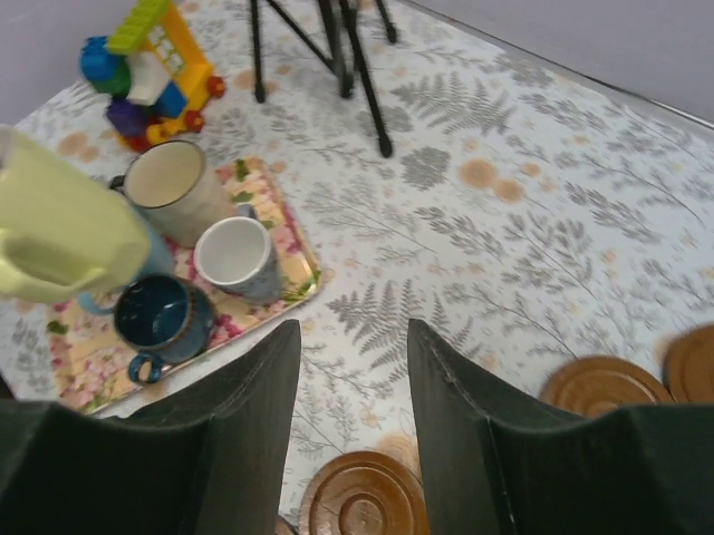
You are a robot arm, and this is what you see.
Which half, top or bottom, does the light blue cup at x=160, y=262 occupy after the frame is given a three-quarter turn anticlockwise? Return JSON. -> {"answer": "top"}
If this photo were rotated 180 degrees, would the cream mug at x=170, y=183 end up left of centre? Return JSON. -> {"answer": "no"}
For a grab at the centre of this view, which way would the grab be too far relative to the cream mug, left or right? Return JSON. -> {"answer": "right"}
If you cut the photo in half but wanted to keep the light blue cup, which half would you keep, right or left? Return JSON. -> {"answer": "left"}
